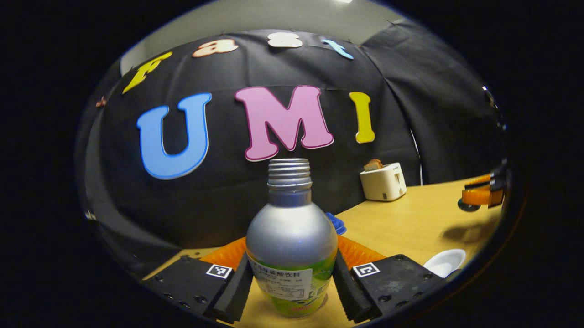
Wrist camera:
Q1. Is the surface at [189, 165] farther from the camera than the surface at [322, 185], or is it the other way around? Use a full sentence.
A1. Out of the surface at [189, 165] and the surface at [322, 185], the one further from the camera is the surface at [322, 185].

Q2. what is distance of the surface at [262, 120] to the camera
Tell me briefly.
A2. The surface at [262, 120] sits 442 millimetres from the camera.

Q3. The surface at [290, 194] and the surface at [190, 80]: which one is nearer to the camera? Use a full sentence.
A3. Of the surface at [290, 194] and the surface at [190, 80], nearest the camera position is the surface at [290, 194].

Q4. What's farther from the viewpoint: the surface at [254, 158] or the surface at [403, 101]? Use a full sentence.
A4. From the camera's viewpoint, the farther of the surface at [254, 158] and the surface at [403, 101] is the surface at [403, 101].

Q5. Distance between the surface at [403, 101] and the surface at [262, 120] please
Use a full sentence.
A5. Between the surface at [403, 101] and the surface at [262, 120], the distance is 844 millimetres.

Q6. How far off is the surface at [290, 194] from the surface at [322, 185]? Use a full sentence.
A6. The segment joining the surface at [322, 185] and the surface at [290, 194] has a length of 490 millimetres.

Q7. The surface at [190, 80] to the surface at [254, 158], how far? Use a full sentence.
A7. Between the surface at [190, 80] and the surface at [254, 158], the distance is 446 millimetres.

